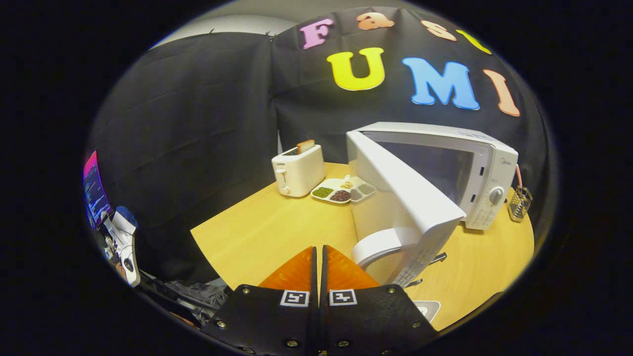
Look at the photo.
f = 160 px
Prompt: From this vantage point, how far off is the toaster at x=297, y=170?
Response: 522 millimeters

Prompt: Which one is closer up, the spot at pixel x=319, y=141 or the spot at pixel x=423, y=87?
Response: the spot at pixel x=423, y=87

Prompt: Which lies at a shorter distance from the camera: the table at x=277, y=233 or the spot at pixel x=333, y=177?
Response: the table at x=277, y=233

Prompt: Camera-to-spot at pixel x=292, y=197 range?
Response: 578 millimeters

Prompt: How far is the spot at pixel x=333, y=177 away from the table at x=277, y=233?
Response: 401 millimeters

